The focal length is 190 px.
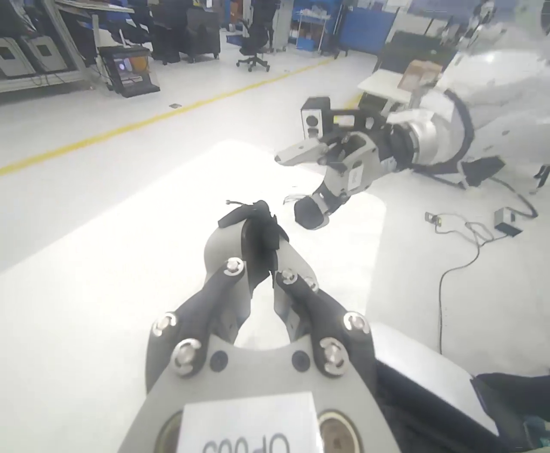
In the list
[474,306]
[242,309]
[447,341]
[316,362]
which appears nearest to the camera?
[316,362]

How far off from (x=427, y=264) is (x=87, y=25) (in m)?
3.995

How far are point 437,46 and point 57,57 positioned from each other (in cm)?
405.7

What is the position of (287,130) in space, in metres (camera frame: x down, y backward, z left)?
(-1.111, -2.253, -0.273)

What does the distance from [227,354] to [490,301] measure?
5.797 ft

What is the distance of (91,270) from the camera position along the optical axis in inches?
14.27

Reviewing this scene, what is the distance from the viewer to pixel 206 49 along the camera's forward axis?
3.561 m

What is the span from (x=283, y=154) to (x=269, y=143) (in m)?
1.982

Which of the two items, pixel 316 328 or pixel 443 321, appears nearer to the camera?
pixel 316 328

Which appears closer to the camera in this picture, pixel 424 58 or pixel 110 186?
pixel 110 186

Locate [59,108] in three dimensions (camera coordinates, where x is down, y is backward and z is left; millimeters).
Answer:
(-1220, -2002, 2146)

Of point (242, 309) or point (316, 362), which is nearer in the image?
point (316, 362)

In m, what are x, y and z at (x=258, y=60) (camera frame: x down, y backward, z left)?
(-3.137, -3.660, 0.107)

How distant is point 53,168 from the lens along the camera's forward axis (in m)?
1.449

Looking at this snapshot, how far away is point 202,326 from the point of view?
7.0 cm

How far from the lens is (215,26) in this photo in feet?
11.484

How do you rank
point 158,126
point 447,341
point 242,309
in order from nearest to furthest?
point 242,309 → point 447,341 → point 158,126

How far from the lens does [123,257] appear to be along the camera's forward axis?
38.5 cm

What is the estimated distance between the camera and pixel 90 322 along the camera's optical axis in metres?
0.308

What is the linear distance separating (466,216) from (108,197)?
276.9 cm

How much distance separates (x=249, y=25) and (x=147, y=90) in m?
2.394

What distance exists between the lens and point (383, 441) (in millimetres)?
46

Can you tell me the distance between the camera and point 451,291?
1148mm
